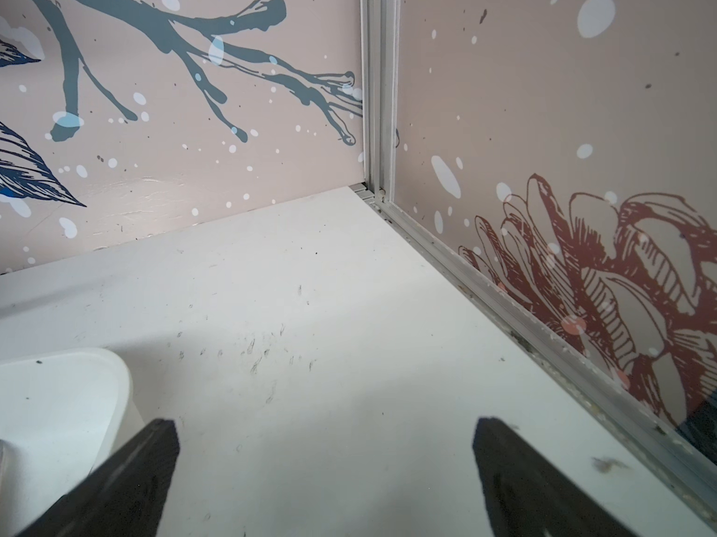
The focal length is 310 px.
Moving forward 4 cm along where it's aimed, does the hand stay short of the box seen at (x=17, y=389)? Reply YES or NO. YES
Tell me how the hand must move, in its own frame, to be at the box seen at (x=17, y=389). left by 20.9 cm, down by 8.6 cm, forward by 9.0 cm
